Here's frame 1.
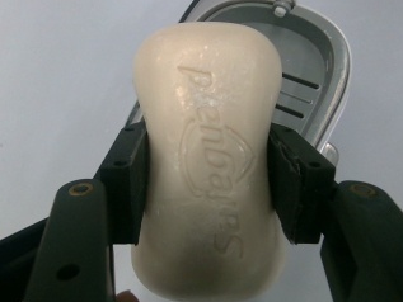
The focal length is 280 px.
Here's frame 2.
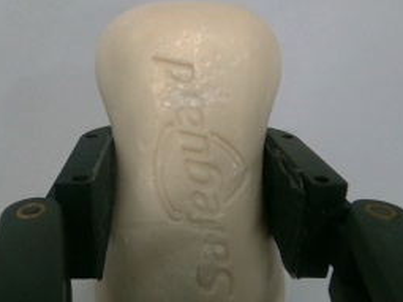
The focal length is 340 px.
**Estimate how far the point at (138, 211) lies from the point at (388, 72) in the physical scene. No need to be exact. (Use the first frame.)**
Roughly 7 inches.

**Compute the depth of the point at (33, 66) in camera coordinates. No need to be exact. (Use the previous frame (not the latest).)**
Roughly 8 inches.

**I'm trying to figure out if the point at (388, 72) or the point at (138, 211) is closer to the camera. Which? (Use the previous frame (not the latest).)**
The point at (138, 211).

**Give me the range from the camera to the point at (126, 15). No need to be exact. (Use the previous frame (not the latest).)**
Roughly 8 inches.

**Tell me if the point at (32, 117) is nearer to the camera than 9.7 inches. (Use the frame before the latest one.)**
Yes.

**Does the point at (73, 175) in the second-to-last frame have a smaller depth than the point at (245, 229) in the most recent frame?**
No.

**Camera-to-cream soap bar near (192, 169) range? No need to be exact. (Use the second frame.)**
Roughly 3 inches.

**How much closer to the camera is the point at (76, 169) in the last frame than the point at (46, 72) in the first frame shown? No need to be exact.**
4 inches.

